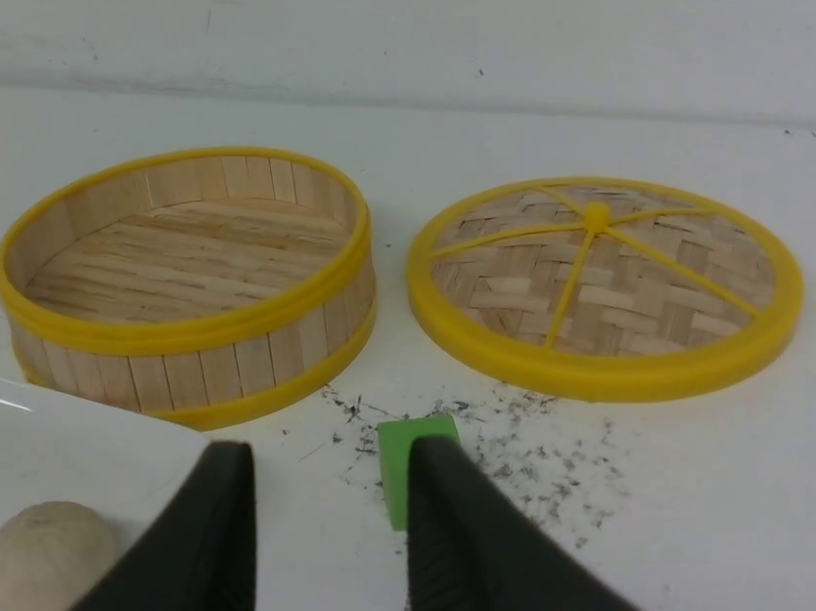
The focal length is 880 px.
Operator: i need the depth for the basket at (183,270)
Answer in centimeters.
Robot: That's 55.5 cm.
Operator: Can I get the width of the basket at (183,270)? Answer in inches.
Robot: My estimate is 7.8 in.
